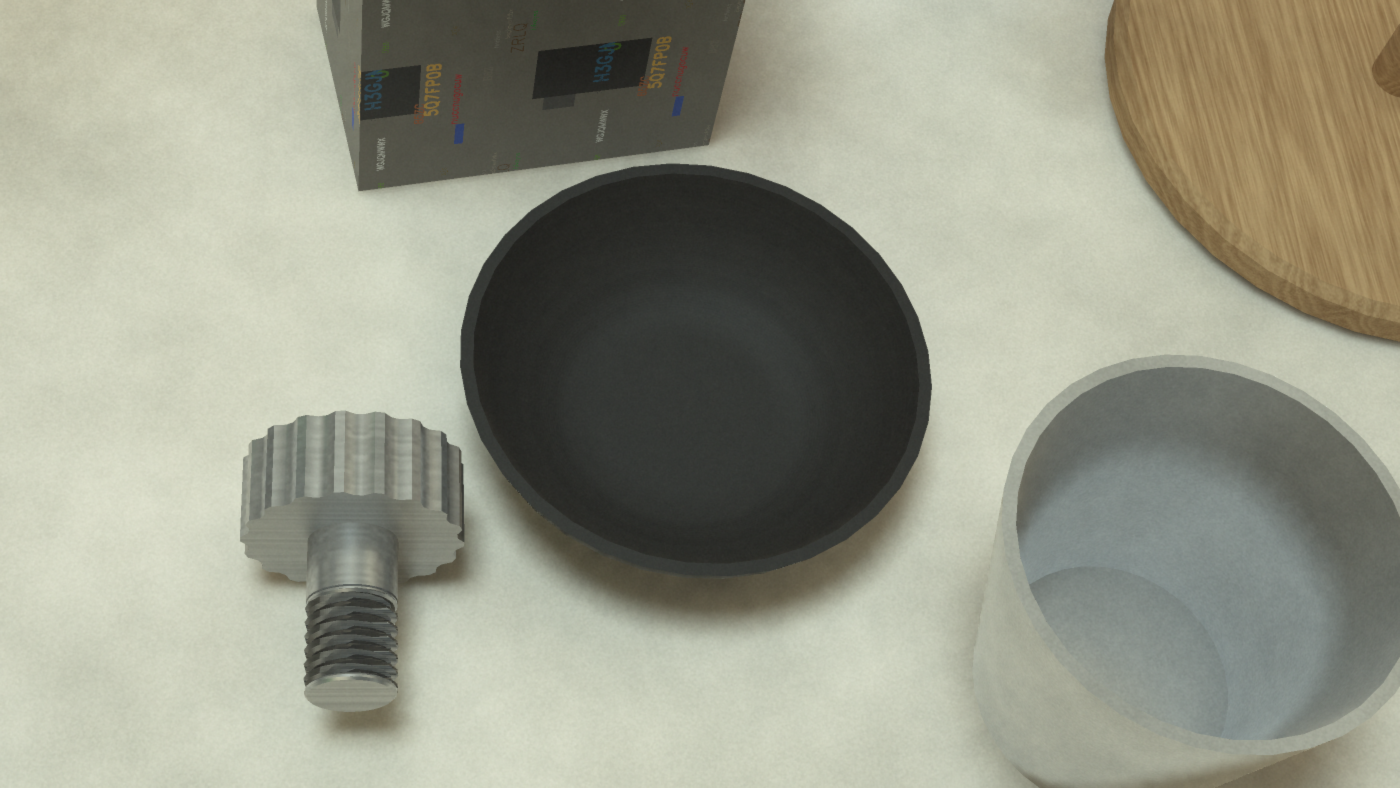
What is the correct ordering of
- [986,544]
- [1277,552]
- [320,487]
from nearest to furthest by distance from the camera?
[320,487] → [1277,552] → [986,544]

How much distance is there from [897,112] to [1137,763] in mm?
208

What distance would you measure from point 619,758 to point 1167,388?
14.4 cm

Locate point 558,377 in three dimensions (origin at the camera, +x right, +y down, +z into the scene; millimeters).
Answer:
(-34, -4, 525)

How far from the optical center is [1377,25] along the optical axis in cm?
60.7

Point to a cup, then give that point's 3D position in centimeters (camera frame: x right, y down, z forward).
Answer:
[1186,580], at (11.4, 4.4, 51.6)

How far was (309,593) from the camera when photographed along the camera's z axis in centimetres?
46.4

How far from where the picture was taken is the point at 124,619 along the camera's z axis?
48.4 centimetres

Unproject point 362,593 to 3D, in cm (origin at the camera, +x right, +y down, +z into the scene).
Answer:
(-7.1, 4.2, 46.0)

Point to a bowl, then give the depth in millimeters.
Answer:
[695,370], 532 millimeters

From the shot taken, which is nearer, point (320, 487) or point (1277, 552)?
point (320, 487)

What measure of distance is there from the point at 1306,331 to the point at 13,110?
33.3cm

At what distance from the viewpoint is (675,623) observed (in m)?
0.503

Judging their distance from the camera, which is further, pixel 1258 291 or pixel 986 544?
pixel 1258 291

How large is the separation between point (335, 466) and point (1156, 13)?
27.2cm

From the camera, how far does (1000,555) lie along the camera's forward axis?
1.464 feet

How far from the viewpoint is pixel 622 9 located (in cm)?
51.1

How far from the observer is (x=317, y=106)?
0.559 metres

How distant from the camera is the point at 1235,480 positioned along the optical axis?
48.9 cm
